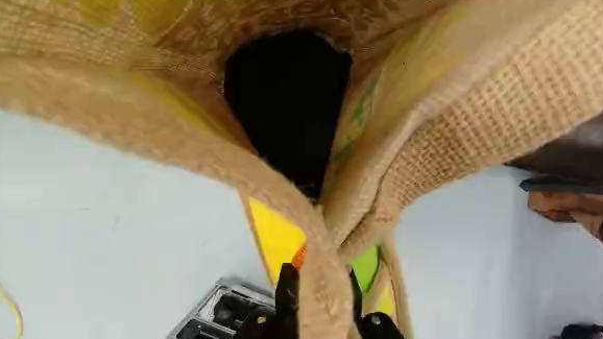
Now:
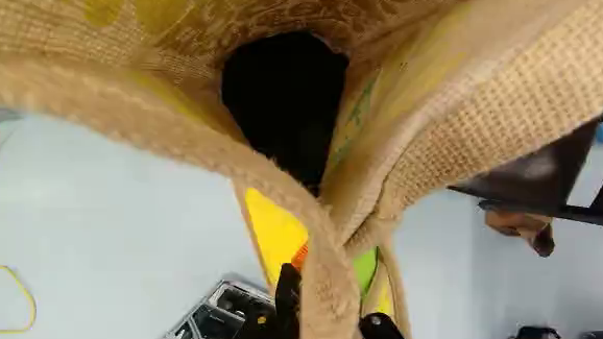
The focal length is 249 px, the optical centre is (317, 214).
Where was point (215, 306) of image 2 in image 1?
[207, 318]
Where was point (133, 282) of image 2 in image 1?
[121, 287]
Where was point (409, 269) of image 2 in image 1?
[436, 264]
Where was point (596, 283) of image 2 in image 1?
out of view
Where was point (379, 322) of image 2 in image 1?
on the gripper
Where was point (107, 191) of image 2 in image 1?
[84, 186]
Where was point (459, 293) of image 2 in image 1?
[495, 290]
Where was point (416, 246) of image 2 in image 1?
[445, 237]
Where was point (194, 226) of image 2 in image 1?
[184, 223]
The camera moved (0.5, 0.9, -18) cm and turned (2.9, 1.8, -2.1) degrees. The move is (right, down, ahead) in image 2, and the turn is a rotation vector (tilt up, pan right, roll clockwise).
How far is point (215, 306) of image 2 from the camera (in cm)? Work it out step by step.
Match in image 1: (207, 318)
Lens distortion: small
With the camera's turn undone = (207, 318) rotated by (-2.9, -1.8, 2.1) degrees = (191, 330)
Parallax in x = 191 - 215 = -24 px
Pixels from centre = 191 - 317 = -126 px
Depth = (focal length * move right - pixels from centre * move ahead) / parallax = (249 * 0.5 - (-126) * (-18)) / (-24) = (124.5 - 2268) / (-24) = -2143.5 / (-24) = 89.3 cm
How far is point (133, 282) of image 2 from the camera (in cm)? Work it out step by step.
Match in image 1: (121, 287)
Lens distortion: small
With the camera's turn undone = (121, 287) rotated by (-2.9, -1.8, 2.1) degrees = (102, 295)
Parallax in x = 102 - 133 = -31 px
Pixels from centre = 102 - 317 = -215 px
Depth = (focal length * move right - pixels from centre * move ahead) / parallax = (249 * 0.5 - (-215) * (-18)) / (-31) = (124.5 - 3870) / (-31) = -3745.5 / (-31) = 120.8 cm
